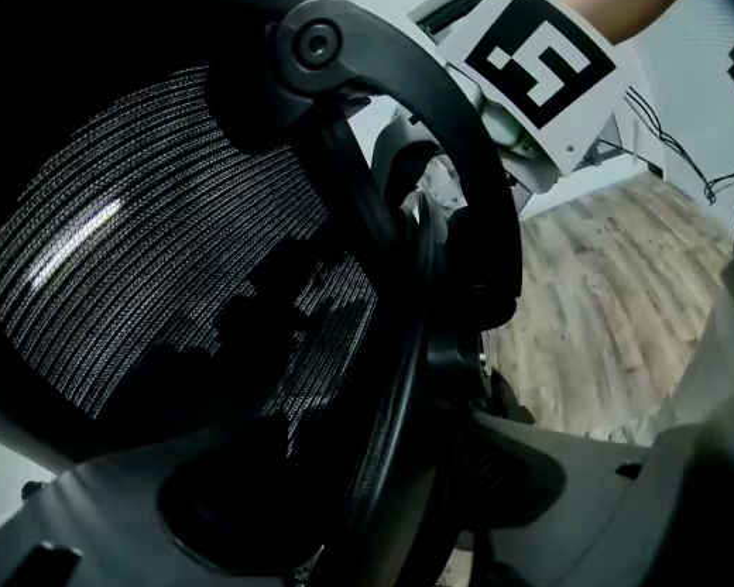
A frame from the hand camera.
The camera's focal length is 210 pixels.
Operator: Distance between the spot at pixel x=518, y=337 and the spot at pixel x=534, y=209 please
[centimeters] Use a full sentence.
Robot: The real-world distance between the spot at pixel x=518, y=337 and the spot at pixel x=534, y=209 is approximately 121.2 cm.
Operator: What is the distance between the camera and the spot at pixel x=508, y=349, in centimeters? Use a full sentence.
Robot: The spot at pixel x=508, y=349 appears at a camera distance of 101.7 cm.
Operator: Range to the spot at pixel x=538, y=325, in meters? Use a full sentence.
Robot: The camera is separated from the spot at pixel x=538, y=325 by 0.963 m.
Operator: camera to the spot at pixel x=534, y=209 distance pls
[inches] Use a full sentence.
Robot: The spot at pixel x=534, y=209 lies at roughly 58.3 in from the camera.
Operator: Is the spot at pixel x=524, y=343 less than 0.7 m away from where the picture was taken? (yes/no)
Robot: No.
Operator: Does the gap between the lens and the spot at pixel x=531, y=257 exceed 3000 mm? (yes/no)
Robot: No.
